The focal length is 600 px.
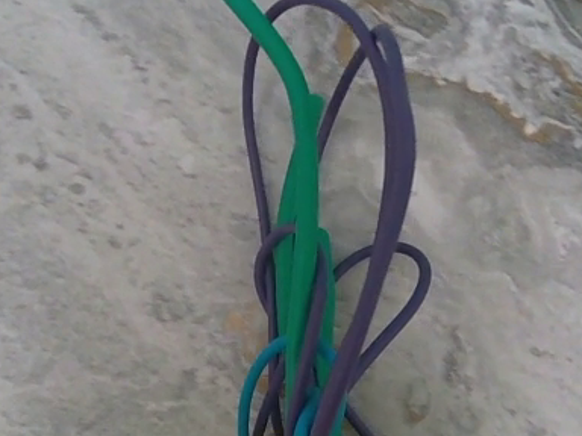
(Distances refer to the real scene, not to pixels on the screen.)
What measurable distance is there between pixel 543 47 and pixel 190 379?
3.40 inches

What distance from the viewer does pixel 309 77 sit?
0.355ft

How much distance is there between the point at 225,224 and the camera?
10.7cm

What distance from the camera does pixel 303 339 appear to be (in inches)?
3.32

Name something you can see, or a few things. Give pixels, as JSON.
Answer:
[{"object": "green cable", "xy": [294, 176]}, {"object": "dark cable", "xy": [396, 161]}, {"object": "cables", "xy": [319, 267]}]

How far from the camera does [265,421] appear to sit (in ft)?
0.334

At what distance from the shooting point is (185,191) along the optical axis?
0.354 ft

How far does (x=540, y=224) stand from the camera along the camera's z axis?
105 mm

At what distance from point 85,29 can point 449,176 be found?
0.234 feet

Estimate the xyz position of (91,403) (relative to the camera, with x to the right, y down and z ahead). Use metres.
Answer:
(-0.037, 0.034, 0.107)

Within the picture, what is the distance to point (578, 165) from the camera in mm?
105

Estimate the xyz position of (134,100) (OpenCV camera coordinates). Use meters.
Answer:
(-0.029, -0.021, 0.109)

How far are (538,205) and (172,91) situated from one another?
6.9 centimetres

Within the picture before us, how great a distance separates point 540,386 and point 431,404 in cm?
1.9

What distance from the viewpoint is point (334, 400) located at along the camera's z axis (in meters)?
0.071
